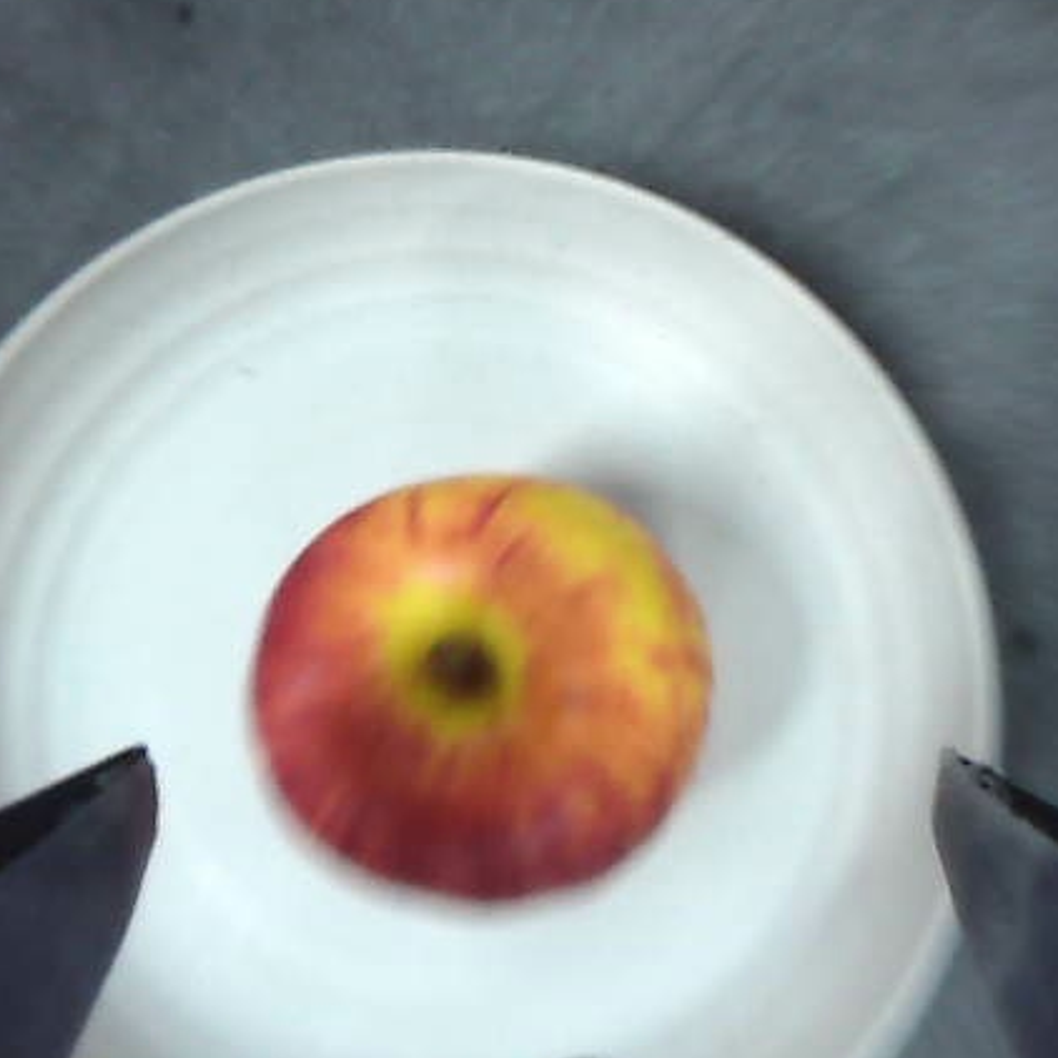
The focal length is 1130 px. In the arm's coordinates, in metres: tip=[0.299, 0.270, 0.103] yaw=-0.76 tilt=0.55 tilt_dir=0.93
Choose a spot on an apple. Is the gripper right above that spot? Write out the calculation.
Apple: pixel (480, 685)
Where the gripper would land: (579, 776)
Offset right in the picture ≈ -0.013 m
Offset up in the picture ≈ 0.012 m
Picture right, in the arm's axes = (cos(yaw), sin(yaw)) = (cos(-0.76), sin(-0.76)) = (0.725, -0.689)
Picture up, in the arm's axes = (-sin(yaw), cos(yaw)) = (0.689, 0.725)
Move = offset right × picture right + offset up × picture up = -0.013 × (0.725, -0.689) + 0.012 × (0.689, 0.725) = (-0.001, 0.018) m
Target = tip + move = (0.299, 0.270) + (-0.001, 0.018) = (0.298, 0.288) m
Distance to move = √((-0.001)² + 0.018²) = 0.018 m
Lined up (within 0.02 m)? 0.018 < 0.02, so yes
